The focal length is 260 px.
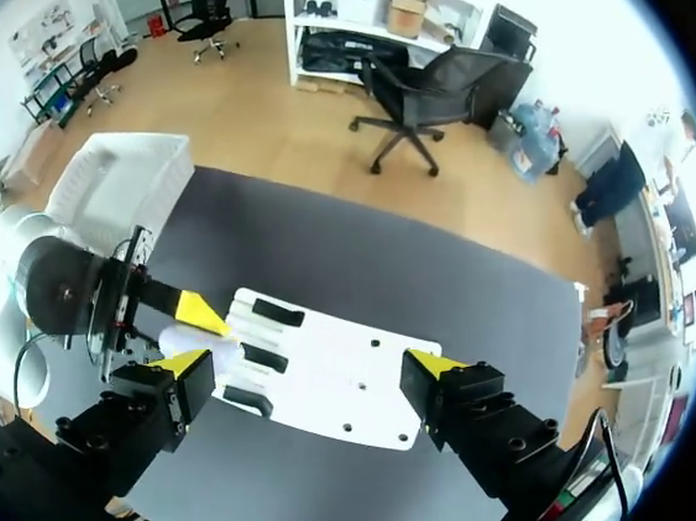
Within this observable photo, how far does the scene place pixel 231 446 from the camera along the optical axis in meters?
0.266

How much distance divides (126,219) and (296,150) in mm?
1180

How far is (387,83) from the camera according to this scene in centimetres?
99.5

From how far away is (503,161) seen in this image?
1577mm

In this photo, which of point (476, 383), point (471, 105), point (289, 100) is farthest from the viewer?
point (289, 100)

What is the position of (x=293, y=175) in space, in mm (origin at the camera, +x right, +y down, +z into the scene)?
(-282, -453, 1323)

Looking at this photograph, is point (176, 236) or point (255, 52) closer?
point (176, 236)

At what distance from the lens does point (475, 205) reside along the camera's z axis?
4.543 feet

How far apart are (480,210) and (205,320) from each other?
1540 millimetres

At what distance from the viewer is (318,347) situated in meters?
0.325

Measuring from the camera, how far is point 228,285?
1.129 feet

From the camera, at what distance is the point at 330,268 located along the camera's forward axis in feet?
1.218

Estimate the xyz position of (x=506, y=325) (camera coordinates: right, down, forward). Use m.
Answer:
(0.268, 0.106, 0.372)

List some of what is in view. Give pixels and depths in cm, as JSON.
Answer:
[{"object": "white box", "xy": [123, 183], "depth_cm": 38.1}]

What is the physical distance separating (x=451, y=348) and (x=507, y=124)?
178.0 centimetres

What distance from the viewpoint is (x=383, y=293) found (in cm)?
36.8

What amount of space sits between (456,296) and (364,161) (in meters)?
1.195

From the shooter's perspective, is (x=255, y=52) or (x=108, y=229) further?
(x=255, y=52)
